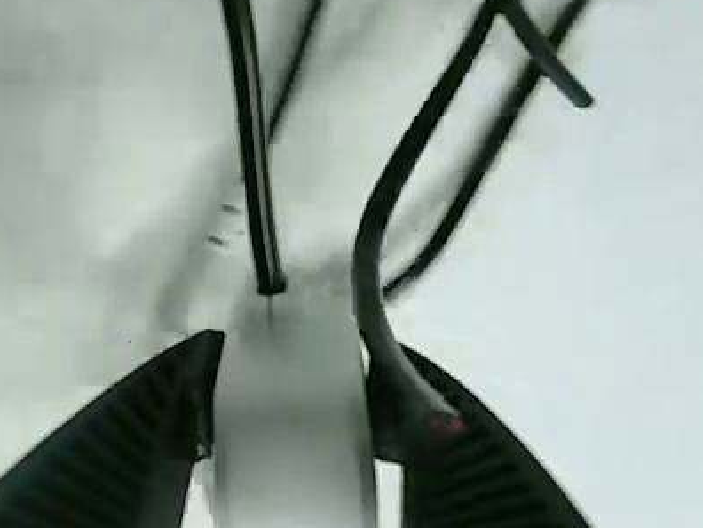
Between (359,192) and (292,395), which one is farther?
(359,192)

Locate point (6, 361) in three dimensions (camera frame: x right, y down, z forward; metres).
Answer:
(-0.079, 0.022, 0.178)

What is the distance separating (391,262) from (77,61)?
0.094m

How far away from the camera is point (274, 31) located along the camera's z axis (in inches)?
7.19

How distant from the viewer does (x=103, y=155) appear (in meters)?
0.175

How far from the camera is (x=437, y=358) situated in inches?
9.11

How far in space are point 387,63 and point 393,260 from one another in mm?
51

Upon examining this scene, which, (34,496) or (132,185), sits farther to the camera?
(132,185)

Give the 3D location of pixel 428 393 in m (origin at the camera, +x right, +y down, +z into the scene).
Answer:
(0.011, 0.019, 0.118)

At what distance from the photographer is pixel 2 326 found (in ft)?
0.576

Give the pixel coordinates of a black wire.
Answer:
(240, 64)

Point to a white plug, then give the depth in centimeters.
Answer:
(299,488), 11.5 centimeters

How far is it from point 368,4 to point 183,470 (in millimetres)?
122

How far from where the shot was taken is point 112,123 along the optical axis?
174 millimetres

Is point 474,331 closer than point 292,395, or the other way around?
point 292,395

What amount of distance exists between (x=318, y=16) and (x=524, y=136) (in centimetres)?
6.8

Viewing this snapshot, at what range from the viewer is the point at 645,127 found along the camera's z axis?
23.9 centimetres

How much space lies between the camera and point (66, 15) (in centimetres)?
16.3

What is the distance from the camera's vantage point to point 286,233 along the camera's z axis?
20.0cm
